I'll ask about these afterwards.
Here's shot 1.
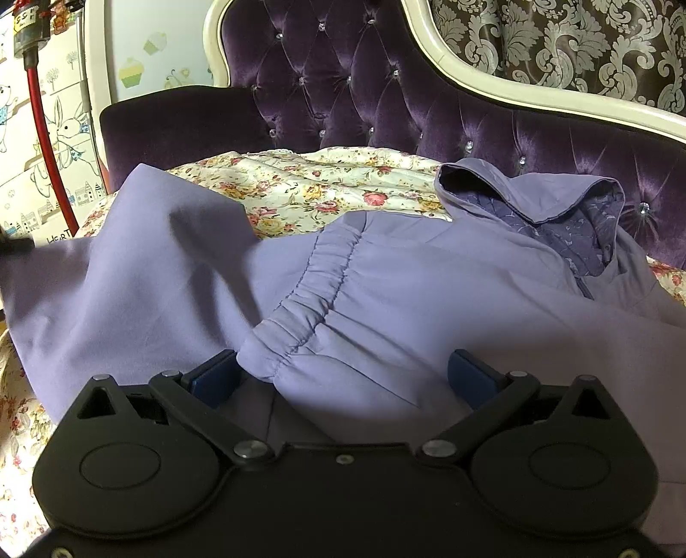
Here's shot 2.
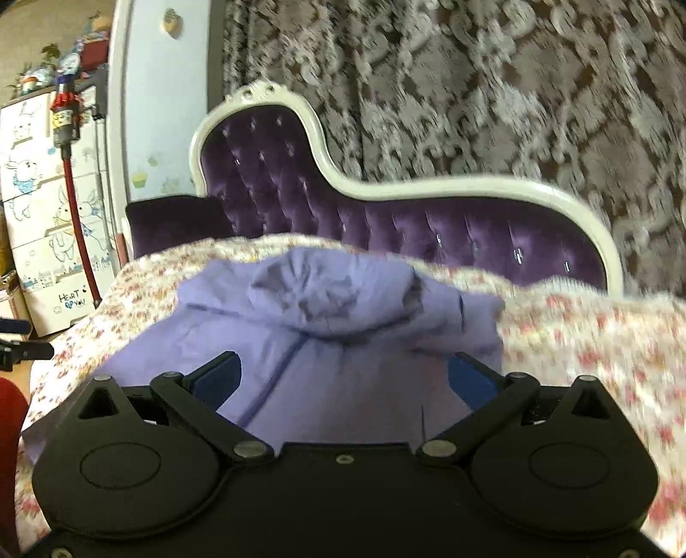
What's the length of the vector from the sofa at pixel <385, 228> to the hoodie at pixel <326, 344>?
460 millimetres

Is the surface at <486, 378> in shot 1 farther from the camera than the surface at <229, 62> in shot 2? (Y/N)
N

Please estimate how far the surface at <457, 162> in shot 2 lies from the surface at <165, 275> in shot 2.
663 millimetres

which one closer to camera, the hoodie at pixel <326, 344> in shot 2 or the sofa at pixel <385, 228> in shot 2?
the hoodie

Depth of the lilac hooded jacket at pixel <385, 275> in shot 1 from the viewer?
144 millimetres

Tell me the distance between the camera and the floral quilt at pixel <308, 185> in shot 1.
342 millimetres

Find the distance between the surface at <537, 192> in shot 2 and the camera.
511 millimetres

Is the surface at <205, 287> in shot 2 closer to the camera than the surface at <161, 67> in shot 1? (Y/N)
Y

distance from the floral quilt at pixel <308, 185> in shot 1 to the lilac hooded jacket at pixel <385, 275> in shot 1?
232 millimetres

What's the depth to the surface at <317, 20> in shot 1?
451 millimetres

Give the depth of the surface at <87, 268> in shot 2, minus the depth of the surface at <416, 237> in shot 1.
706 millimetres

